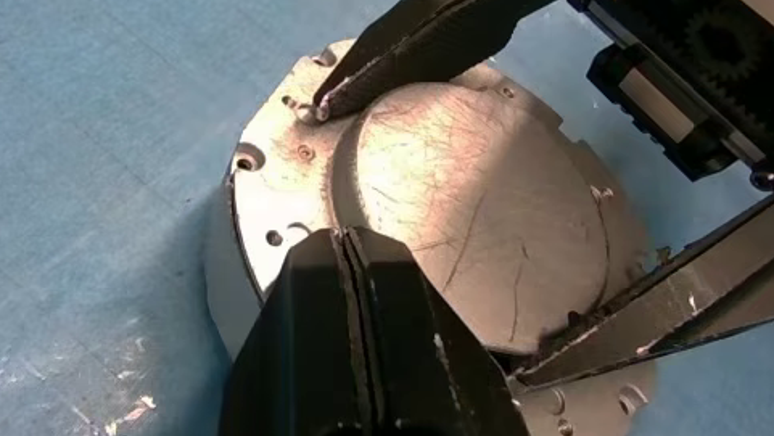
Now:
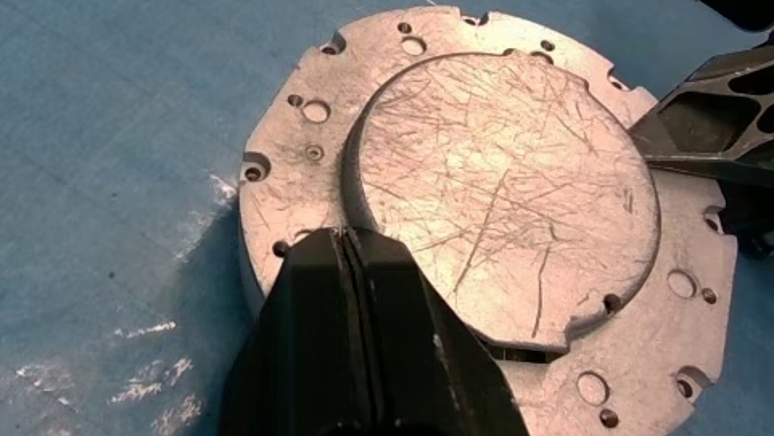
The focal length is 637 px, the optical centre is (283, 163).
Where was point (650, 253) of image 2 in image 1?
moved
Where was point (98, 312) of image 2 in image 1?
[165, 305]
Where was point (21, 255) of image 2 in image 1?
[101, 243]
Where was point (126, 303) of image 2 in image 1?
[190, 300]
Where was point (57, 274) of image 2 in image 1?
[131, 265]
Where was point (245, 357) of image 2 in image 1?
on the gripper
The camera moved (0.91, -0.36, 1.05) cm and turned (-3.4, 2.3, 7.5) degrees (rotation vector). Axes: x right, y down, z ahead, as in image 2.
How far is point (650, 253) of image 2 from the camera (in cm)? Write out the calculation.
Match in image 1: it moved, so can't triangulate
Depth by eye ≈ 10.5 cm
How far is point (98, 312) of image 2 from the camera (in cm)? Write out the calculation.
Match in image 1: (165, 305)
Lens distortion: small
With the camera's turn undone = (165, 305) rotated by (3.4, -2.3, -7.5) degrees = (157, 283)
Shift in x = 157 - 98 = 59 px
Pixels from centre = 157 - 283 = -126 px
Depth = (focal length * move right - pixels from centre * move ahead) / shift = (637 * 0.91 - (-126) * 1.05) / 59 = (579.67 - (-132.3)) / 59 = 711.97 / 59 = 12.1 cm
